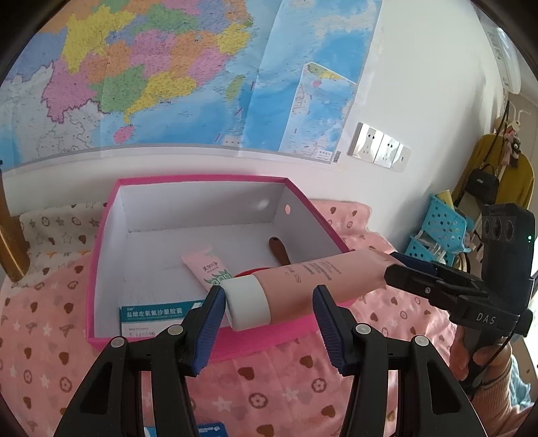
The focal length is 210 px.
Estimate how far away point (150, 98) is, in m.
0.215
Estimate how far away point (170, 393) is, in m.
0.042
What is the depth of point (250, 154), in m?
0.343
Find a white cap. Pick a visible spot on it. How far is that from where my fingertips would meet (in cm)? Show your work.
Where the fingertips would meet: at (269, 290), depth ~ 13.1 cm
White cap: at (247, 307), depth ~ 11.6 cm
Forward = object depth - fingertip depth = 11.6 - 13.1 = -1.5 cm
Right of the fingertips ~ -1.3 cm
Down from the fingertips ~ 0.7 cm
Straight-line distance = sqrt(forward**2 + right**2 + down**2) = sqrt((-1.5)**2 + (-1.3)**2 + 0.7**2) = 2.1 cm
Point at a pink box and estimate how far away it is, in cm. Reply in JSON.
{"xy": [157, 219], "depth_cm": 31.2}
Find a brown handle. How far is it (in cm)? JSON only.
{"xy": [277, 248], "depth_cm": 35.6}
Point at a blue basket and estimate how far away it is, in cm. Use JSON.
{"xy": [443, 223], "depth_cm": 63.8}
